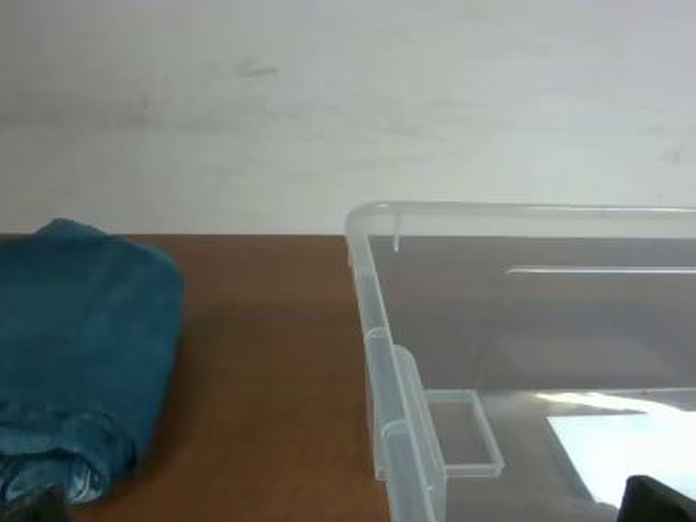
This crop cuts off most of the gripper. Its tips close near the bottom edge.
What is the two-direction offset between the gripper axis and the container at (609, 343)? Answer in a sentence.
Shift 17.9 cm to the right and 11.8 cm down.

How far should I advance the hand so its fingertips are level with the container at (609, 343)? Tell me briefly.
26.7 cm.

